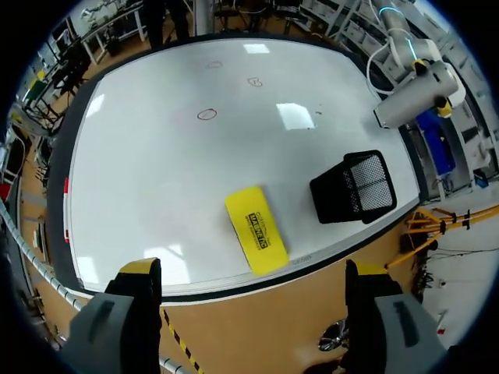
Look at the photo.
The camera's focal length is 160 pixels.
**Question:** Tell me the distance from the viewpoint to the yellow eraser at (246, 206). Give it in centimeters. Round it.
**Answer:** Somewhere near 20 centimeters.

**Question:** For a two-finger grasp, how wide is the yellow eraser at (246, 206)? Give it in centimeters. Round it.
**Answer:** About 5 centimeters, judging by the image.

